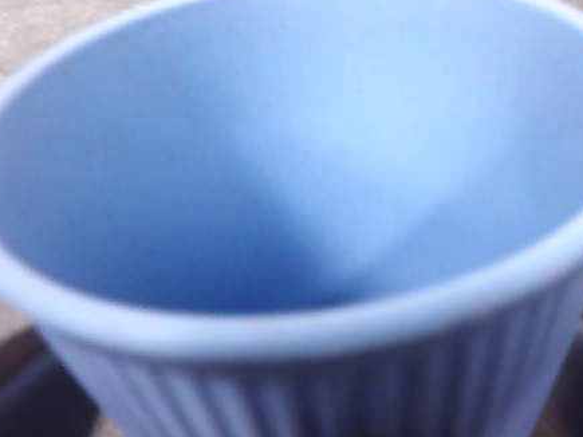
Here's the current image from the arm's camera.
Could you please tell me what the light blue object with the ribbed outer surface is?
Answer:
A cup
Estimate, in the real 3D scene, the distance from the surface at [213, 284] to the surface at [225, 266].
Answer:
~4 mm.
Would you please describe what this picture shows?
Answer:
The picture shows a slightly blurry close-up of an empty-looking light blue cup with a ribbed outside, seen from above at an angle, with dark shapes at the lower corners.
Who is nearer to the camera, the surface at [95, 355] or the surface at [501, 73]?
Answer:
The surface at [95, 355].
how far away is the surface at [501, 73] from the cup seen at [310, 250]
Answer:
~56 mm.
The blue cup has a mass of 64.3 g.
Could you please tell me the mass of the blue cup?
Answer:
64.3 g
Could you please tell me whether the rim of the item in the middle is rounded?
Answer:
Yes, its rim is rounded.
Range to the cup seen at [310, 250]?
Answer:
~131 mm.
